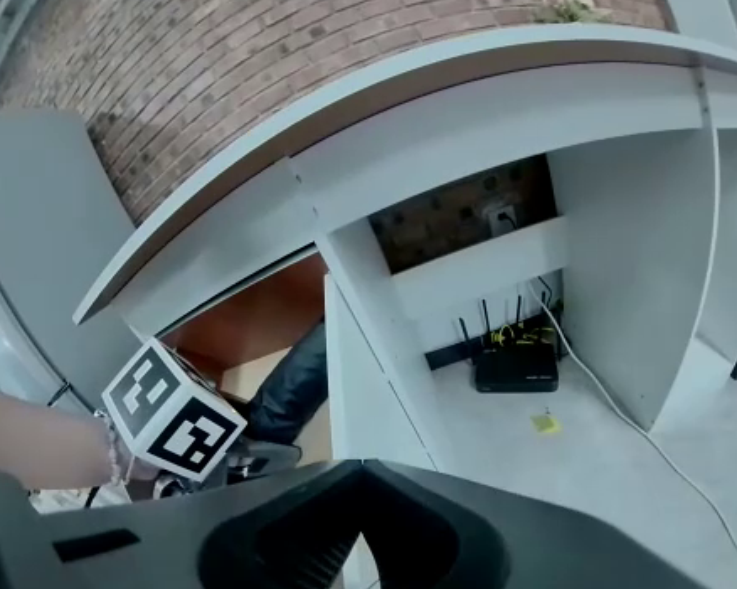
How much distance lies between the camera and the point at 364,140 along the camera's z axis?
208 millimetres

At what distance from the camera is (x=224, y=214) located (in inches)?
8.87

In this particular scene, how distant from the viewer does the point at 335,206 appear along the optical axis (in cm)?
23.4

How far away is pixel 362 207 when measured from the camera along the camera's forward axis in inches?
9.28

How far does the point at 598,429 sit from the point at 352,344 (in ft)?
2.32

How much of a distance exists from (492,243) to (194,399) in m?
0.69

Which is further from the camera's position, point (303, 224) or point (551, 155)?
point (551, 155)

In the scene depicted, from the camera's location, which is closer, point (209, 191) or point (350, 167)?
point (209, 191)

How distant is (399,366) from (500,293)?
57.9 cm

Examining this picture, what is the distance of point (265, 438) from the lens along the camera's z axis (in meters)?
0.24

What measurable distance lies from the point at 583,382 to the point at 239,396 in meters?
0.88

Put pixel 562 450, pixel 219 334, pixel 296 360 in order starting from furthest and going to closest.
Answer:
pixel 562 450
pixel 219 334
pixel 296 360

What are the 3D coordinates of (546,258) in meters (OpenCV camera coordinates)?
(0.494, -0.115, 0.640)

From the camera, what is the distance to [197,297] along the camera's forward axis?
269 millimetres

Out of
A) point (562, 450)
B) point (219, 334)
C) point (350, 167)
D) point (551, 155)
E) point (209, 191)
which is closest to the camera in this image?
point (209, 191)

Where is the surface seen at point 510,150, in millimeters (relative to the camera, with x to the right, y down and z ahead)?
(128, -135, 207)

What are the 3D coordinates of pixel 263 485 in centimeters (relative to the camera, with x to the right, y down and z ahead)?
(-3.8, 6.6, 7.0)

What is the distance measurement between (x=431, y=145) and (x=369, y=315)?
7.01 inches

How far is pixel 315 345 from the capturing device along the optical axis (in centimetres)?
26.7

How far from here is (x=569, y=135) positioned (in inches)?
7.63

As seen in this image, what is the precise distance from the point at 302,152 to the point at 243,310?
190 millimetres

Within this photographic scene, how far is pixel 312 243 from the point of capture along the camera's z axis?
0.809 feet

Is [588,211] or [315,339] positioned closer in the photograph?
[315,339]
